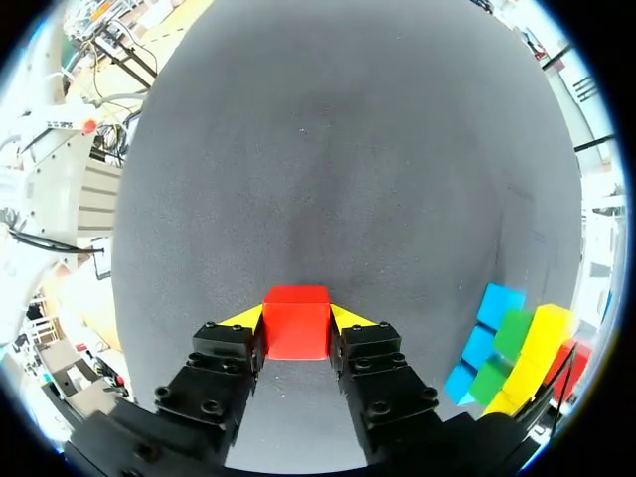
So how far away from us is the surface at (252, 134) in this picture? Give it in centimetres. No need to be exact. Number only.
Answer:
12
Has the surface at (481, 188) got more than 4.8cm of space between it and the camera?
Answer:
yes
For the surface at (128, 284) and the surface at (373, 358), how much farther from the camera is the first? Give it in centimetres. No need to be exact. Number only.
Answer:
7
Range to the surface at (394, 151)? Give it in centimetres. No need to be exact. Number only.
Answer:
12
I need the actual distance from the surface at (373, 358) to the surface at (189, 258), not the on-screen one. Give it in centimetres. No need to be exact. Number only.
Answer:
12
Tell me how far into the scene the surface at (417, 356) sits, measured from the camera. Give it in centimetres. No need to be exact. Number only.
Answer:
12
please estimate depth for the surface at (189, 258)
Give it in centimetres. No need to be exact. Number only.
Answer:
13
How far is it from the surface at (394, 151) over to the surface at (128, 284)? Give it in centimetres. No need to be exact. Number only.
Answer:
23
